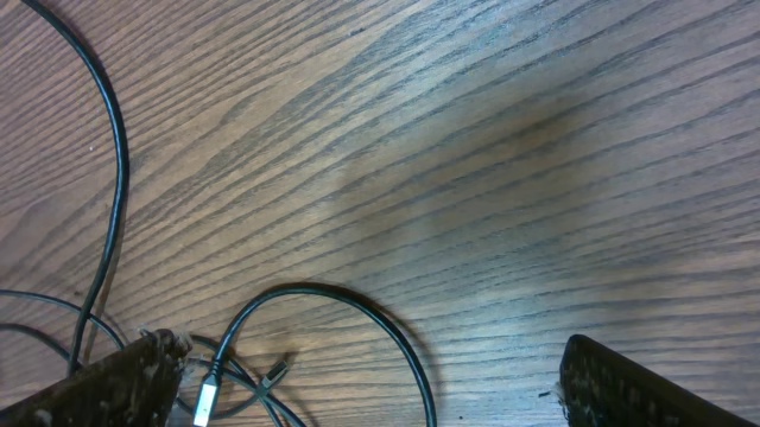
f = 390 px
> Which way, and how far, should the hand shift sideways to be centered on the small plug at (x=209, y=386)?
left: 3.9 inches
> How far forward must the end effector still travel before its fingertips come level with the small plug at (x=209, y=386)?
3.5 inches
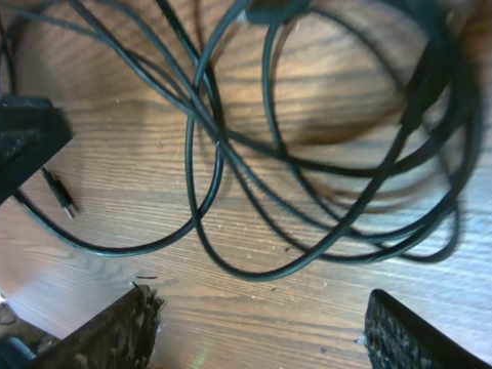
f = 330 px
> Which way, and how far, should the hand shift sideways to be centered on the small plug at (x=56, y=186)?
left: 8.1 inches
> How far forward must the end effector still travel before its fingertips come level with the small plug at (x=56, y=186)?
8.5 inches
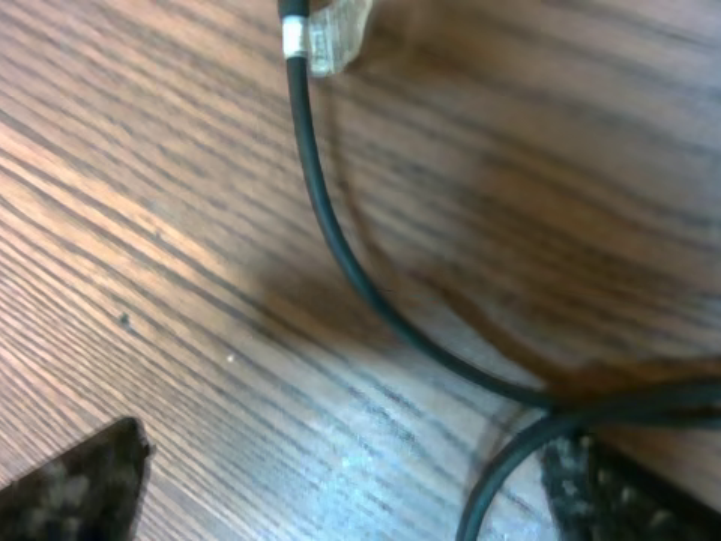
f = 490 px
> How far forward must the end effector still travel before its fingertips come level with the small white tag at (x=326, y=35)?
1.5 inches
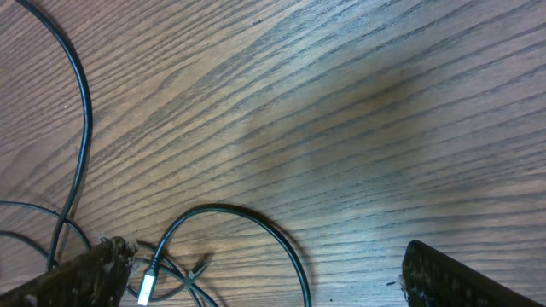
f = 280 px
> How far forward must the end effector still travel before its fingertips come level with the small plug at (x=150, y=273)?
3.4 inches
